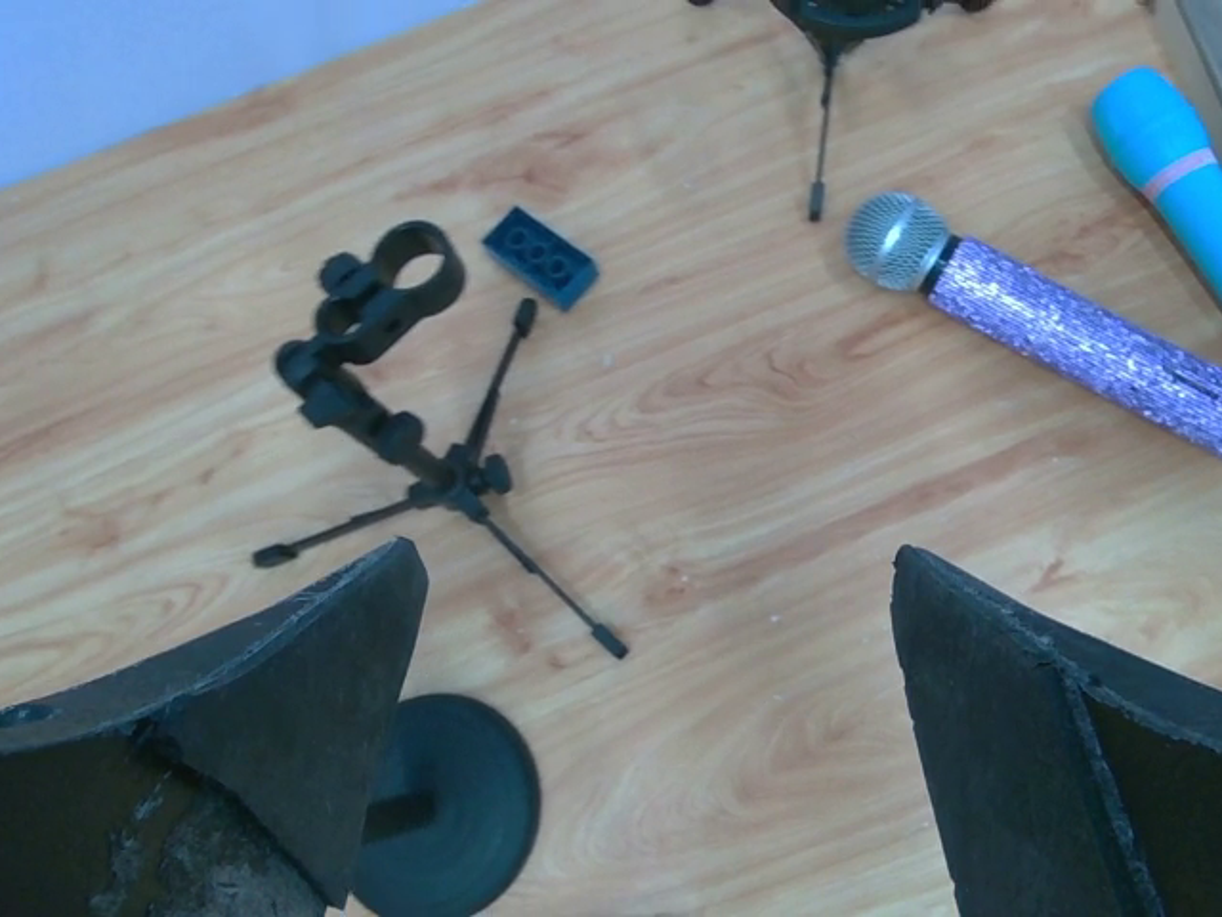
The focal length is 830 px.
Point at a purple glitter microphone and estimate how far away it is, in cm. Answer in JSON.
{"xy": [1215, 409], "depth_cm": 40.5}
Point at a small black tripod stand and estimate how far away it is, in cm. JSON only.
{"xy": [373, 310], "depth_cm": 28.4}
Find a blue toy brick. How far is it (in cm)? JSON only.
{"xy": [552, 266], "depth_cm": 48.4}
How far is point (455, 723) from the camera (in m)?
0.420
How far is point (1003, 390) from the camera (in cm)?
45.4
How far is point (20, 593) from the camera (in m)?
0.478
